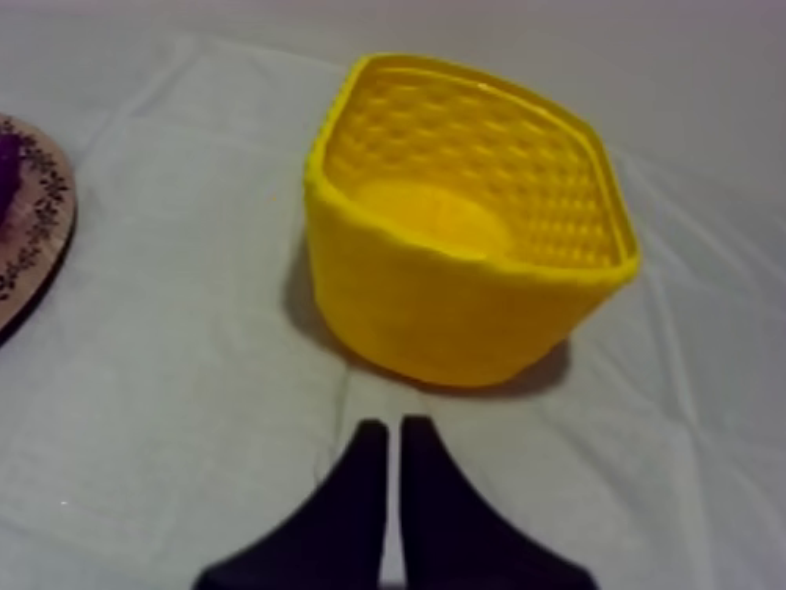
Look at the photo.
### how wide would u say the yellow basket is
0.16 metres

